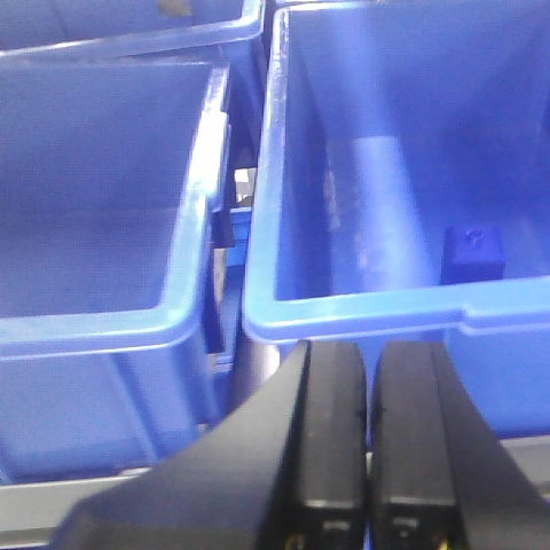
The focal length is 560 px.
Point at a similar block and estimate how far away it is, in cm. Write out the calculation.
Position in the image: (472, 251)
Edges: (443, 256), (503, 254)
Apparent size = sqrt((503 - 443)^2 + (256 - 254)^2) = 60 px
Actual size ≈ 4.9 cm
Depth = focal length * actual size / apparent size = 560 * 4.9 / 60 = 45.7 cm
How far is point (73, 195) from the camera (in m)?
0.616
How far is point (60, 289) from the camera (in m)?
0.547
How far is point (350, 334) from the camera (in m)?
0.301
